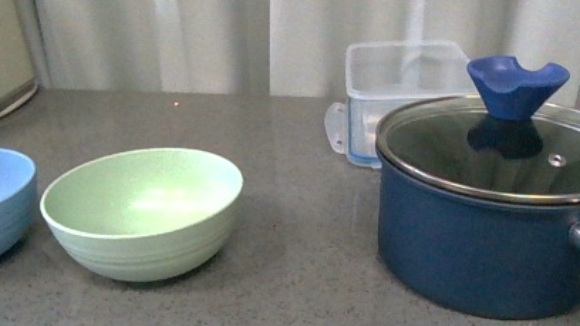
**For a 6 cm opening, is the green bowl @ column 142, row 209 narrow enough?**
no

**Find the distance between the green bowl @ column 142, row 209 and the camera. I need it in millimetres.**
Around 442 mm.

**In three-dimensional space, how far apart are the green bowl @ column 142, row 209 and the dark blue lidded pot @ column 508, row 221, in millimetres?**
The distance is about 275 mm.

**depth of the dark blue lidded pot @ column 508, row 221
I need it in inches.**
I'd estimate 12.2 in.

